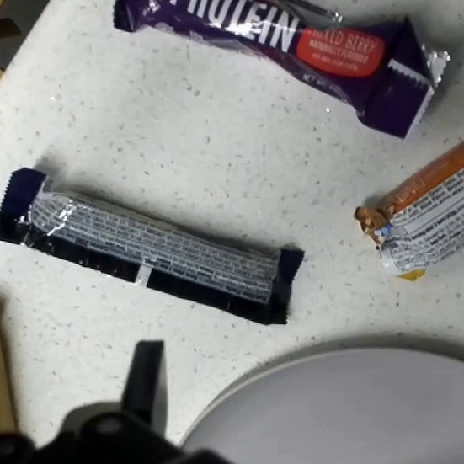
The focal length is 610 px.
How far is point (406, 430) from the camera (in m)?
0.382
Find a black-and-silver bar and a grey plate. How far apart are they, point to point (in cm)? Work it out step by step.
Black-and-silver bar: at (152, 252), depth ≈ 32.0 cm
Grey plate: at (345, 417), depth ≈ 38.0 cm
Offset in the image plane ≈ 15.0 cm
Depth offset = 38.0 - 32.0 = 6.0 cm
Straight-line distance = sqrt(offset in the image plane^2 + depth offset^2) = sqrt(15.0^2 + 6.0^2) = 16.2 cm
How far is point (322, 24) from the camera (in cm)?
25.9
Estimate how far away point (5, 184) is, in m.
0.328
